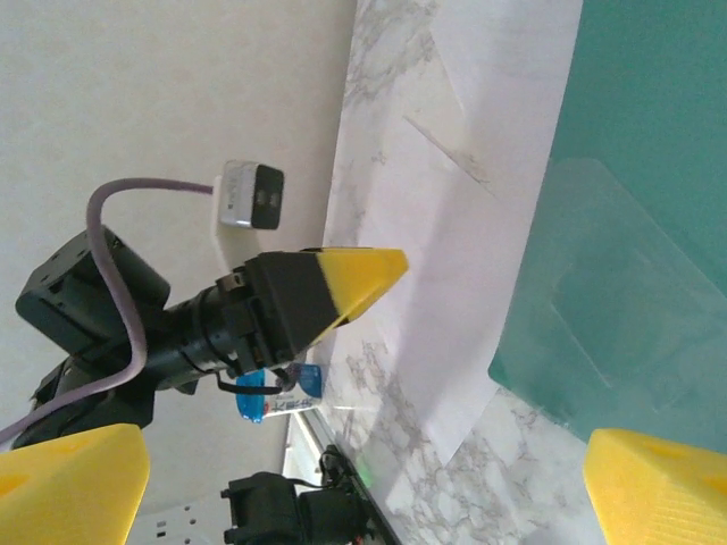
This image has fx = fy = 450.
### Check which of the spot at pixel (379, 94) and the spot at pixel (429, 118) is farther from the camera.
The spot at pixel (379, 94).

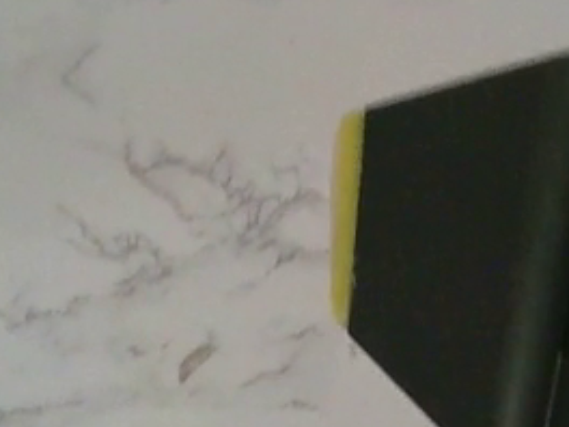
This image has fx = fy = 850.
### Check which of the spot at pixel (16, 279) and the spot at pixel (369, 162) is farther from the camera.
The spot at pixel (16, 279).

